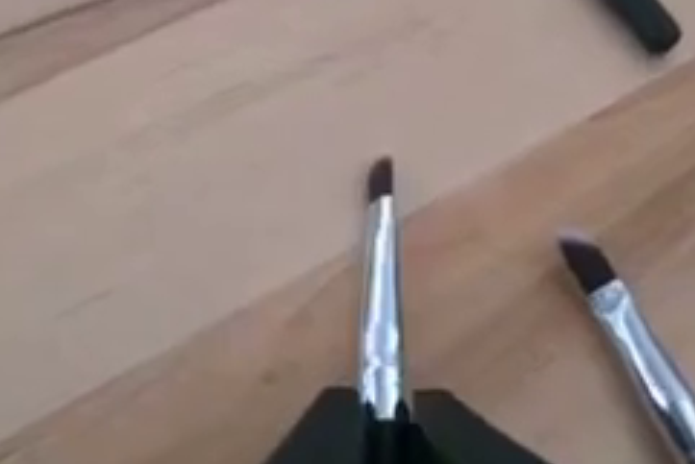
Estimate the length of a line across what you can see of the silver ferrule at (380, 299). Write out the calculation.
Physical span ≈ 2.6 cm
Edge pixels: (380, 197), (380, 416)
Span in pixels = 416 − 197 = 219 px
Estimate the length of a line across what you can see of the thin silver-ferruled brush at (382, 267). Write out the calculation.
Physical span ≈ 3.1 cm
Edge pixels: (382, 159), (382, 419)
Span in pixels = 419 − 159 = 260 px
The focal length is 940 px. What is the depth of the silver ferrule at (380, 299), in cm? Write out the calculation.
Distance from the camera = focal length × physical span ÷ span in pixels = 940 × 2.6 ÷ 219 = 11.2 cm
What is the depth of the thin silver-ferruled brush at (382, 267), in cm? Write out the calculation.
Distance from the camera = focal length × physical span ÷ span in pixels = 940 × 3.1 ÷ 260 = 11.2 cm
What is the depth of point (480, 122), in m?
0.114
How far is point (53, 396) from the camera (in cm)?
10.1
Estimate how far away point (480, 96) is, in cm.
11.6
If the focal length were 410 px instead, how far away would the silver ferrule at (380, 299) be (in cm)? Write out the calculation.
Distance from the camera = focal length × physical span ÷ span in pixels = 410 × 2.6 ÷ 219 = 4.9 cm
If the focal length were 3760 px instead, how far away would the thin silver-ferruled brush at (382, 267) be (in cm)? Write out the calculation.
Distance from the camera = focal length × physical span ÷ span in pixels = 3760 × 3.1 ÷ 260 = 44.8 cm
